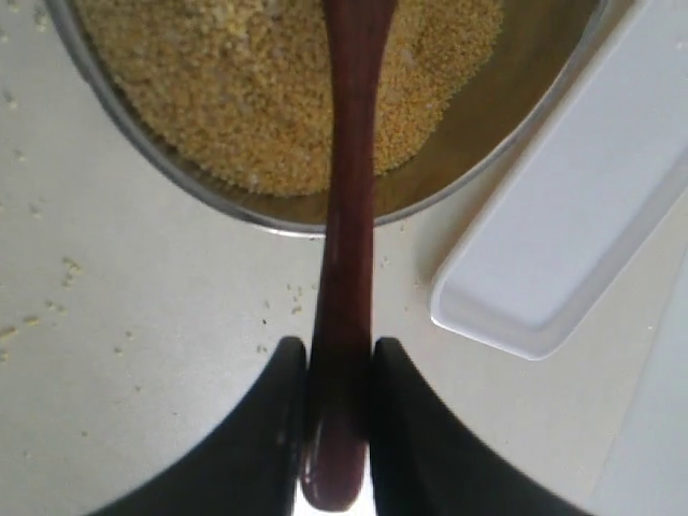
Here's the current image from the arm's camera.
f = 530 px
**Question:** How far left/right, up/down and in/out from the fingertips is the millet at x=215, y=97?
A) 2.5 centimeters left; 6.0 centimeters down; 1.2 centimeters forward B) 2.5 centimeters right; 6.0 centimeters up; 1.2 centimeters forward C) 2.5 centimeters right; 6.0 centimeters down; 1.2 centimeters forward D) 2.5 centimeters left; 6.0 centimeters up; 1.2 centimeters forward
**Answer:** D

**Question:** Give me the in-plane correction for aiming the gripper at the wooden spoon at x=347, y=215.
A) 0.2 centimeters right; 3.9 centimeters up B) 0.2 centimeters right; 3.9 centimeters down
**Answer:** A

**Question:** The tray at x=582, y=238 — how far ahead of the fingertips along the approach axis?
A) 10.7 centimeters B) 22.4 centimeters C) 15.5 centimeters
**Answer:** B

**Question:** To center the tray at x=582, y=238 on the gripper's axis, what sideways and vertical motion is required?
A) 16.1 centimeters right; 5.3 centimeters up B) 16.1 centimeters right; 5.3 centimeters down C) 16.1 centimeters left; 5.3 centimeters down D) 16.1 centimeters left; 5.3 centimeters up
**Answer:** B

